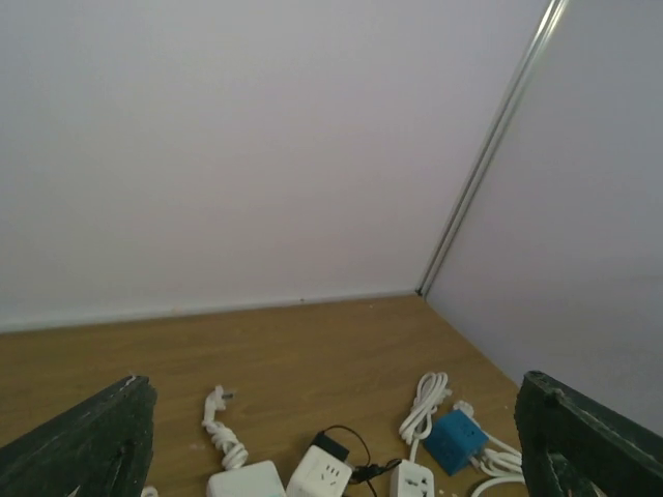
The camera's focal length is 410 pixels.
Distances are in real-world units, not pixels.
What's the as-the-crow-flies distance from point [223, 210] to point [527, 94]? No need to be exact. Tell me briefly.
Point [223, 210] and point [527, 94] sit about 27 inches from each other.

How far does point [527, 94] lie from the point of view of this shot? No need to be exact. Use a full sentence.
Relative to the camera, point [527, 94] sits at a depth of 34 inches.

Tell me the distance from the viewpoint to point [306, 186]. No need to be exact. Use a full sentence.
In this image, the depth of point [306, 186] is roughly 30 inches.

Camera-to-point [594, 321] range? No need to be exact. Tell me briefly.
Judging by eye, point [594, 321] is 30 inches from the camera.

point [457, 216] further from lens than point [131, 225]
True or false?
true

